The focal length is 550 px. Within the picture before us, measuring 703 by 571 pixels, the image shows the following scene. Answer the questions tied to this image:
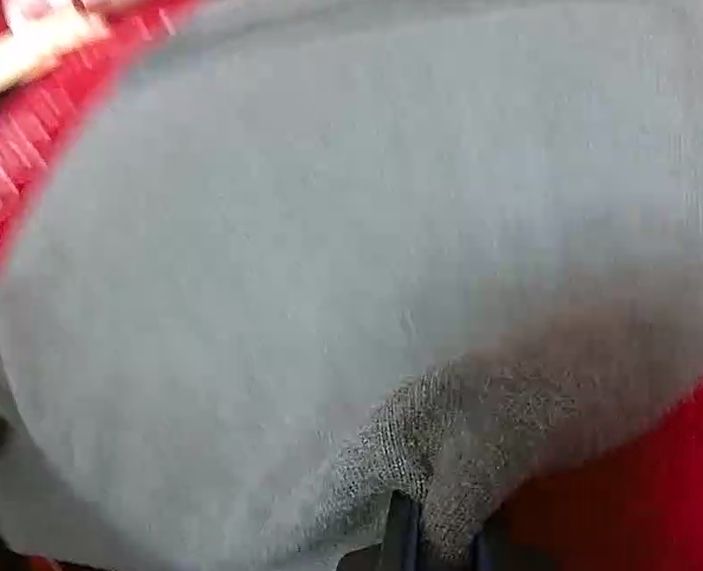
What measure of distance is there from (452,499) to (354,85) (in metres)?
0.183

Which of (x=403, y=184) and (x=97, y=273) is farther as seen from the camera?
(x=97, y=273)

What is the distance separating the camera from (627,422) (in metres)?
0.125

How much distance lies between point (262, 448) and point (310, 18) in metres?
0.229

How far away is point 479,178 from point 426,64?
0.072 meters

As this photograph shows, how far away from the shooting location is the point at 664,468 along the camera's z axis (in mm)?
117

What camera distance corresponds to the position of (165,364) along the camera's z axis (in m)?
0.189

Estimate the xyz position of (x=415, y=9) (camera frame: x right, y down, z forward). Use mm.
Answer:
(25, -136, 242)

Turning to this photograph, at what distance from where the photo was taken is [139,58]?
1.186 feet

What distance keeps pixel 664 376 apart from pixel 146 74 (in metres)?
0.350

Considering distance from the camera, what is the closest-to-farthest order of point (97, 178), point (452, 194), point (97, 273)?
point (452, 194) < point (97, 273) < point (97, 178)

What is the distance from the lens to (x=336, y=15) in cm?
26.6

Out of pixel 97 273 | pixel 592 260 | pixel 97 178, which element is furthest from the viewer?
pixel 97 178

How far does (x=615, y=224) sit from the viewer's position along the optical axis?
0.148m

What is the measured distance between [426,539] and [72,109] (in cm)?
52.8

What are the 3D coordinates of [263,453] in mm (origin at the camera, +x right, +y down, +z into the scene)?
(-27, 49, 155)

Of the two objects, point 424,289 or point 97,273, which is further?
point 97,273

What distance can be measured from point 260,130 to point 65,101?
39.1 centimetres

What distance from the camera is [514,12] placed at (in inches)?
8.48

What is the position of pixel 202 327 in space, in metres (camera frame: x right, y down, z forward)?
(-0.053, 0.014, 0.189)

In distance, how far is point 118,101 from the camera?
0.334 m

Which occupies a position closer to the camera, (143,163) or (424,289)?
(424,289)

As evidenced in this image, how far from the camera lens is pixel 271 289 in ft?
0.604
